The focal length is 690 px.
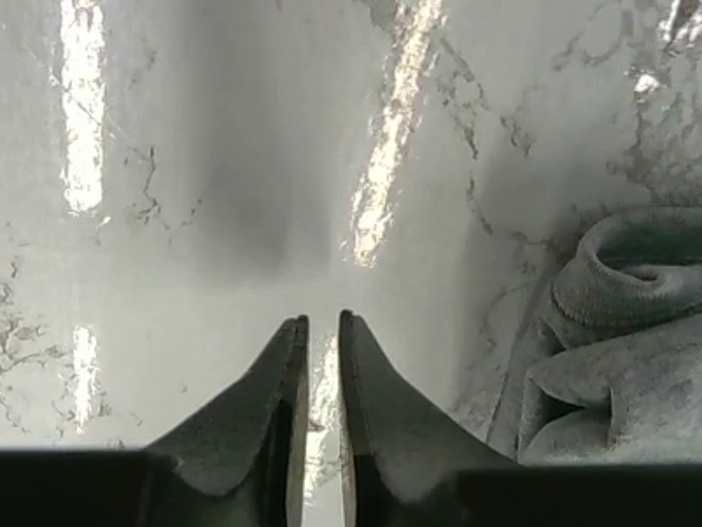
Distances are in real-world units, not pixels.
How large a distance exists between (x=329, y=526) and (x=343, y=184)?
0.131m

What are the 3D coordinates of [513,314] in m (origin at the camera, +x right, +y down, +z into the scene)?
(0.042, 0.013, 0.181)

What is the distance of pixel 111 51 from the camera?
0.406 feet

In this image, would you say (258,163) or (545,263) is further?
(545,263)

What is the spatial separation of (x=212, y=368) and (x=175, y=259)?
0.118ft

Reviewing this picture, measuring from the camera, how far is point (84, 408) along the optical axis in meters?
0.178

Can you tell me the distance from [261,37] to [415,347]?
92 millimetres

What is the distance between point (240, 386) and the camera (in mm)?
103

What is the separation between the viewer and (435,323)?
0.586ft

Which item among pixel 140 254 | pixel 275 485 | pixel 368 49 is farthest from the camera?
pixel 140 254

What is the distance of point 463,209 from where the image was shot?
158mm

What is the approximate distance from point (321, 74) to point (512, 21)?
3.8cm

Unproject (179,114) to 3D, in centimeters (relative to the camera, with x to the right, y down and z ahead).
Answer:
(-3.4, -2.9, 13.3)

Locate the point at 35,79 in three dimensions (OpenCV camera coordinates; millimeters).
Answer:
(-59, -34, 124)

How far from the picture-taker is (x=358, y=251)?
0.161 m

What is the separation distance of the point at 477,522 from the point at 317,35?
0.108 m

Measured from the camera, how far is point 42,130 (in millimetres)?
131

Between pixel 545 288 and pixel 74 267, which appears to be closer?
pixel 74 267

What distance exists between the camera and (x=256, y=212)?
0.150 metres

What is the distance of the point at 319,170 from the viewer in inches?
5.74

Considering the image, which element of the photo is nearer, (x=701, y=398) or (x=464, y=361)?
(x=701, y=398)

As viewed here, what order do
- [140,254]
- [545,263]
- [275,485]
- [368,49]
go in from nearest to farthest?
1. [275,485]
2. [368,49]
3. [140,254]
4. [545,263]

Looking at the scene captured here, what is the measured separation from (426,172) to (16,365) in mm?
109
